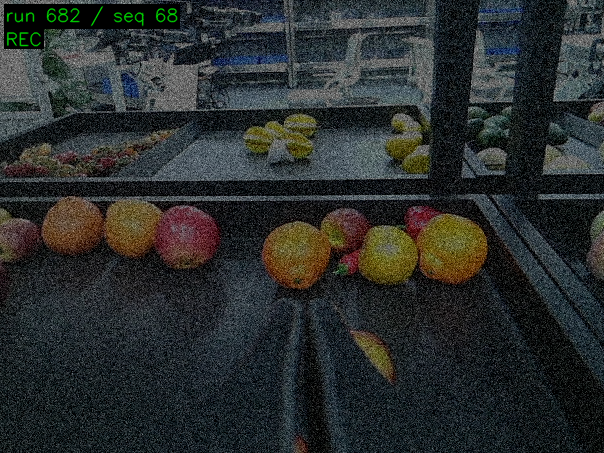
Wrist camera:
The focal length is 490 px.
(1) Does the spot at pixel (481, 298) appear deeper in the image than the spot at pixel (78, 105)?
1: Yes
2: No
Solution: 2
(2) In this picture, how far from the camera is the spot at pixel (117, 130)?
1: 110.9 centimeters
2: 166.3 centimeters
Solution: 2
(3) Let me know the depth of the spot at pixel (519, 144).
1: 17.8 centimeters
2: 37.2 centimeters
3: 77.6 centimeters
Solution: 3
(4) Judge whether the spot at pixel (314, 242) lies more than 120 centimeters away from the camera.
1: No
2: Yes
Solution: 1
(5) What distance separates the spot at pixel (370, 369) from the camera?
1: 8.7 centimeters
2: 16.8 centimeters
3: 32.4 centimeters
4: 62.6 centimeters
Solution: 1
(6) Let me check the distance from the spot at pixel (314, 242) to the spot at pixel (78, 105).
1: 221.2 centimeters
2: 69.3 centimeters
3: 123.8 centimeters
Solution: 1
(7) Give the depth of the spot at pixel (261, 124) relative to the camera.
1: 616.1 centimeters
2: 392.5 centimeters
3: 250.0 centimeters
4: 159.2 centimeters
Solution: 4
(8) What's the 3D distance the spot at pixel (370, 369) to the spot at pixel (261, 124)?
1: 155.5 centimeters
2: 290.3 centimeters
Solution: 1
